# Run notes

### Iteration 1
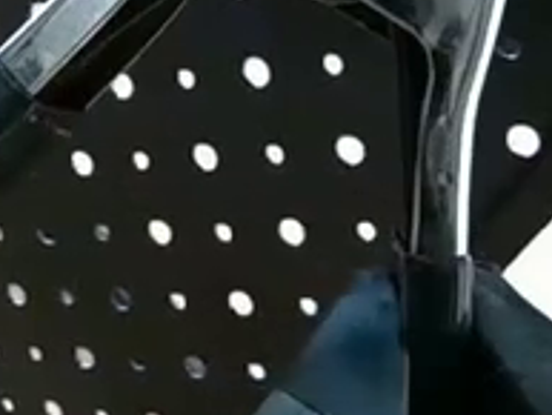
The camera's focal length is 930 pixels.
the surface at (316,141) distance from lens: 189 millimetres

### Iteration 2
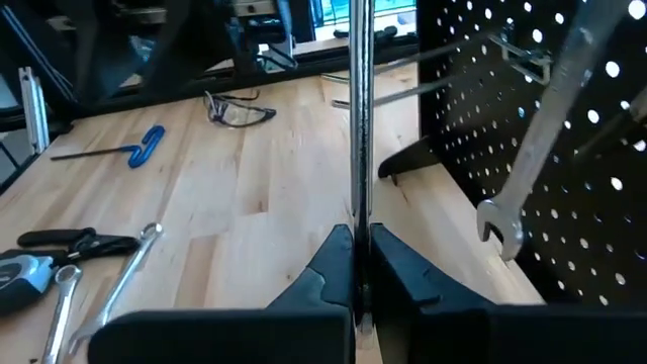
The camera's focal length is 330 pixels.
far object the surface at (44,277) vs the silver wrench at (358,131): the surface at (44,277)
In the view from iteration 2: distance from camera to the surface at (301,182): 407 millimetres
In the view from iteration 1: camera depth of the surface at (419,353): 86 millimetres
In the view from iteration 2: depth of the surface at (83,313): 311 millimetres
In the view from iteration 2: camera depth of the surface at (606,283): 192 millimetres
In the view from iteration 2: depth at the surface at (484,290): 275 millimetres
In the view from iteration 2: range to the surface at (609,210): 175 millimetres
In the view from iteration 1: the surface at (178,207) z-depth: 213 millimetres
